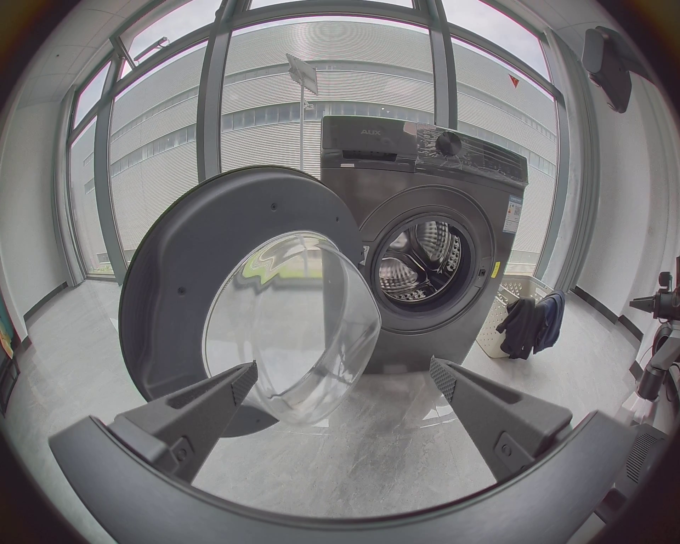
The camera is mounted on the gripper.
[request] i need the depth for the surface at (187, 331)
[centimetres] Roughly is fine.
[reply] 14 cm
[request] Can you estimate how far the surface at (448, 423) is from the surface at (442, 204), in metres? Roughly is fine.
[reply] 0.71 m
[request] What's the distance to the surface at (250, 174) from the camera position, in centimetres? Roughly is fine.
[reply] 17 cm
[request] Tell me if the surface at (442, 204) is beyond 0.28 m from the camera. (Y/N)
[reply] Y
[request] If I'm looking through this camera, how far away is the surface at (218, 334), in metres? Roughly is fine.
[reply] 0.17 m
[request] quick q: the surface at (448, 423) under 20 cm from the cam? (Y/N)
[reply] N
